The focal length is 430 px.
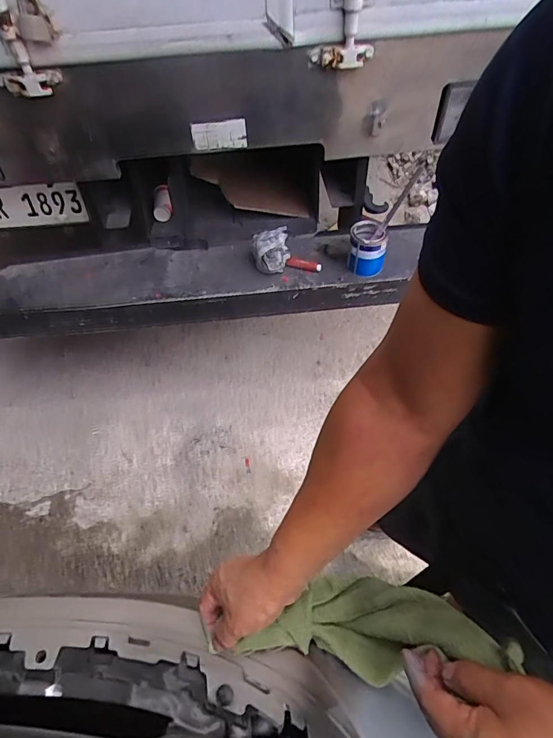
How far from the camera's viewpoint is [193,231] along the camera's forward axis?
1.271 metres

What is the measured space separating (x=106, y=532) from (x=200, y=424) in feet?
1.373

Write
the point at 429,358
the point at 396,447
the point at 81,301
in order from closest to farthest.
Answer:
the point at 429,358
the point at 396,447
the point at 81,301

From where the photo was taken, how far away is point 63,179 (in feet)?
3.424

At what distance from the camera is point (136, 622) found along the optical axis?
0.539 m

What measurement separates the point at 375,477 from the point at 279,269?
883mm

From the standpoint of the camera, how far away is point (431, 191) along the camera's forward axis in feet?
6.583

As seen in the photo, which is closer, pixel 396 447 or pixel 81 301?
pixel 396 447

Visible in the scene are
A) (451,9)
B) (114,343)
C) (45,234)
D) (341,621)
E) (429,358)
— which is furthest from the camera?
(114,343)

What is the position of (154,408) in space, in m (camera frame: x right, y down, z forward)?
(-0.418, 0.136, 1.476)

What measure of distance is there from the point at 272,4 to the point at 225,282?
608 mm

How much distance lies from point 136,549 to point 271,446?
1.627 ft

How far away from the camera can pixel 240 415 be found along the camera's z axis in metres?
1.452

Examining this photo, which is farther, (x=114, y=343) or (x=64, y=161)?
(x=114, y=343)

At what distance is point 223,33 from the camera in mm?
920

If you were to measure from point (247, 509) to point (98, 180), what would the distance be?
0.976 metres

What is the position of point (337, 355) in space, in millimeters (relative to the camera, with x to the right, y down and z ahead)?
(224, -51, 1580)

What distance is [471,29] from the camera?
918 millimetres

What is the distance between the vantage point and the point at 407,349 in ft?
1.129

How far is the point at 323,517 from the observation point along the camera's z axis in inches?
16.31

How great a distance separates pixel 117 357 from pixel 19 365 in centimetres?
35.6

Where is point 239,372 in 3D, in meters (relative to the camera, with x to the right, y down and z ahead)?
(-0.134, 0.011, 1.566)

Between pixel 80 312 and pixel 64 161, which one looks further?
pixel 80 312
